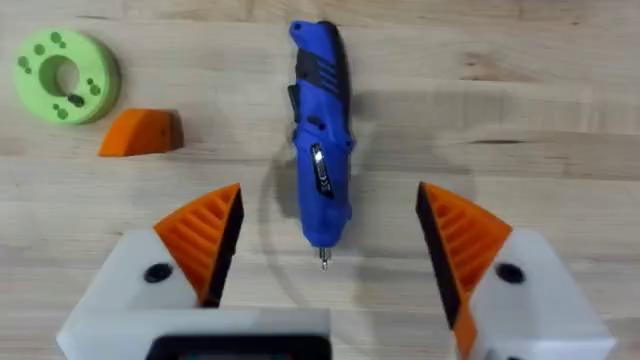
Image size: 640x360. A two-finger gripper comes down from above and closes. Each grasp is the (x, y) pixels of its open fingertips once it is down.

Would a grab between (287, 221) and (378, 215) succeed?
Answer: No

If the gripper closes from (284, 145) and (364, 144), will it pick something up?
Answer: Yes

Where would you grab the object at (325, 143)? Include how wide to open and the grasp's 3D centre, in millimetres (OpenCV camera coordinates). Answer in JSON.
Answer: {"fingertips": [[283, 139], [365, 132]], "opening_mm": 77, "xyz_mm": [0, -36, 344]}

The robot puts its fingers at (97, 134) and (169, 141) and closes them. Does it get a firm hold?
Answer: Yes

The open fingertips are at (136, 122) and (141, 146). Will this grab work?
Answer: No

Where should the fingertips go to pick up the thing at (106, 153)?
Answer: [[116, 180], [157, 93]]

